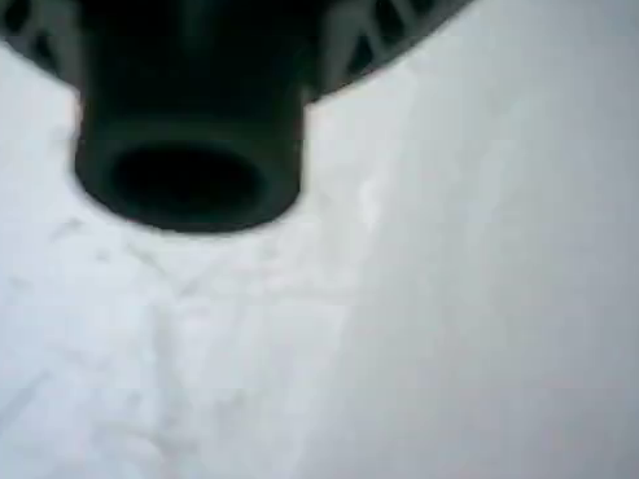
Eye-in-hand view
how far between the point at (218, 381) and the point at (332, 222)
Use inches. about 3.2 inches
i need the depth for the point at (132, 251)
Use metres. about 0.214 metres
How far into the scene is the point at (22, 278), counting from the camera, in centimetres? about 21.9 centimetres
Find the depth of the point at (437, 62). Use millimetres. about 189 millimetres
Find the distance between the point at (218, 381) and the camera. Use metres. about 0.233 metres
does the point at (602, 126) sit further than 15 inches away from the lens no
